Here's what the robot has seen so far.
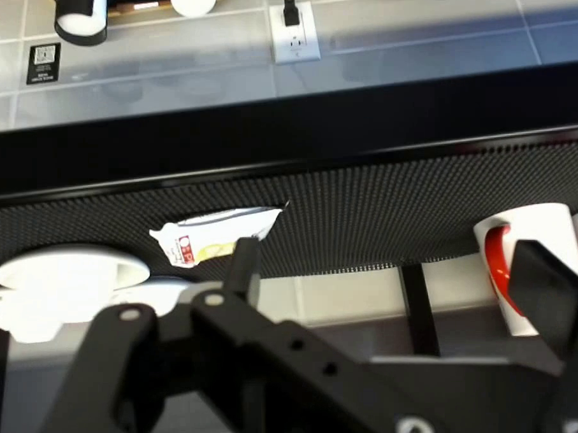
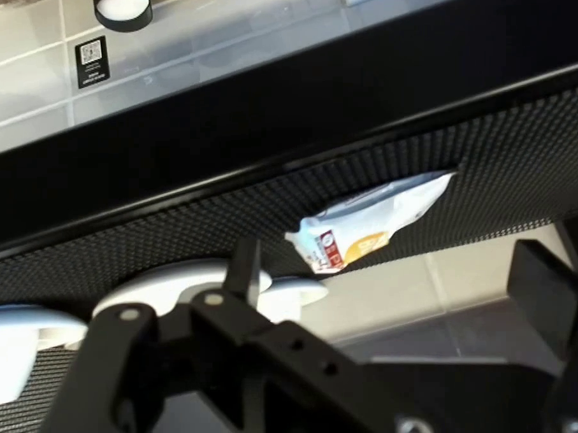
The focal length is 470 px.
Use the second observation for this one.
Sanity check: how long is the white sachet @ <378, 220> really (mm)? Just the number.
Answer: 81
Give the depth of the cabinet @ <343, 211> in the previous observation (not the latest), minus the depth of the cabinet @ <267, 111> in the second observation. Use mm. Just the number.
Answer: 176
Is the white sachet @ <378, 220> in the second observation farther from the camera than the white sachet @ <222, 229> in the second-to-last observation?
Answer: No
